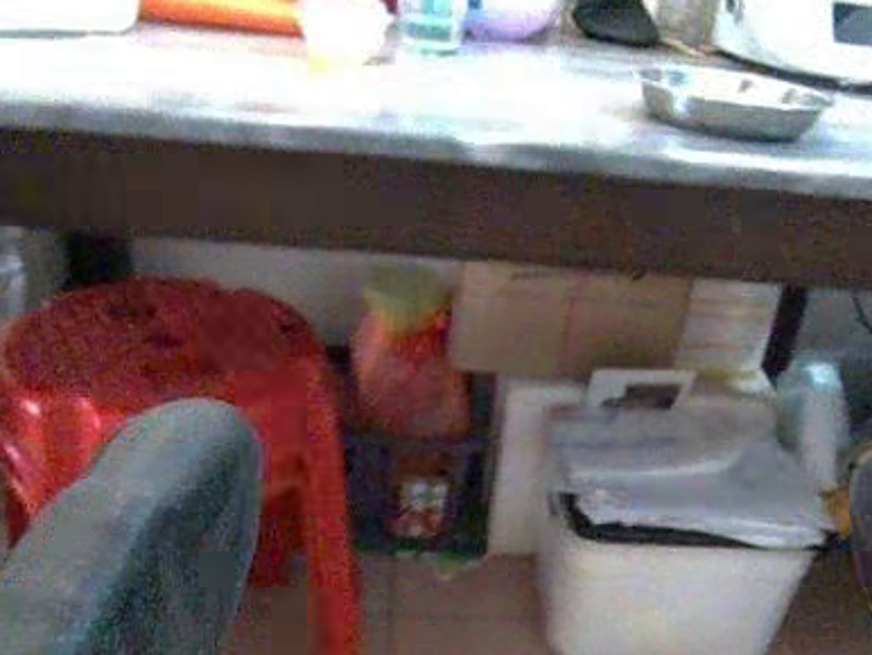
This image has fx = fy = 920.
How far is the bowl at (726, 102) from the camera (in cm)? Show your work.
Actual size ≈ 12.8 cm
Endpoints: (642, 89), (818, 117)
Size in the image = sqrt((818 - 642)^2 + (117 - 89)^2) = 178 px
Depth = focal length * actual size / size in the image = 920 * 12.8 / 178 = 66.2 cm
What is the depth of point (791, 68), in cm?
98.6
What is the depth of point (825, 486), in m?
1.200
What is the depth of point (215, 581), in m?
0.086
